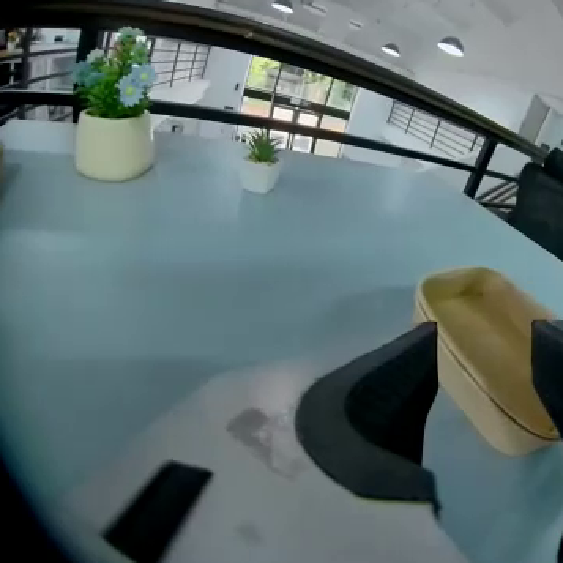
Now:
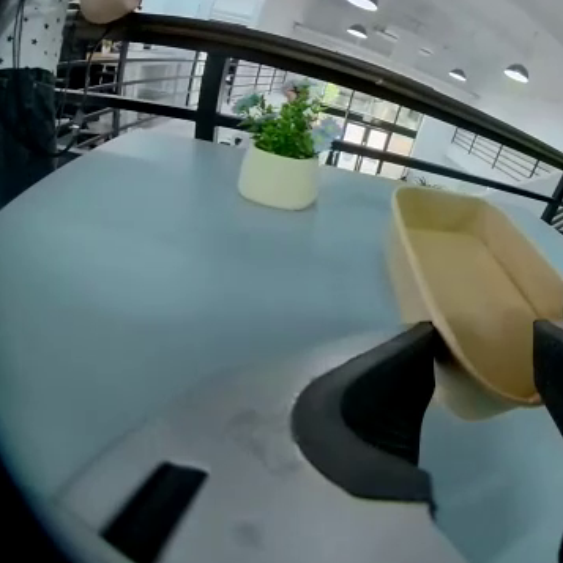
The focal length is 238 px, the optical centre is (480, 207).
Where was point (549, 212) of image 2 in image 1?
[473, 182]
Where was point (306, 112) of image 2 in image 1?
[129, 64]
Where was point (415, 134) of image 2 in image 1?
[348, 115]
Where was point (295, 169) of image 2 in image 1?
[123, 132]
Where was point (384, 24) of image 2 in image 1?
out of view
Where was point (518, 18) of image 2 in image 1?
out of view
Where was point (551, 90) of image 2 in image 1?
[487, 65]
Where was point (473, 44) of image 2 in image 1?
[407, 18]
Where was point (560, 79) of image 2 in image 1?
[497, 54]
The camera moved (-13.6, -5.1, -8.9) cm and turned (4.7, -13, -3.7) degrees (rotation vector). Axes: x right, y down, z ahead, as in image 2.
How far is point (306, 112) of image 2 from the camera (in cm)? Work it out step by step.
In image 1: (129, 64)
Lens distortion: too large to triangulate
Estimated depth ≈ 27.7 cm
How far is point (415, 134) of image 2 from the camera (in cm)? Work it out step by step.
In image 1: (348, 115)
Lens distortion: too large to triangulate
Estimated depth ≈ 789.2 cm
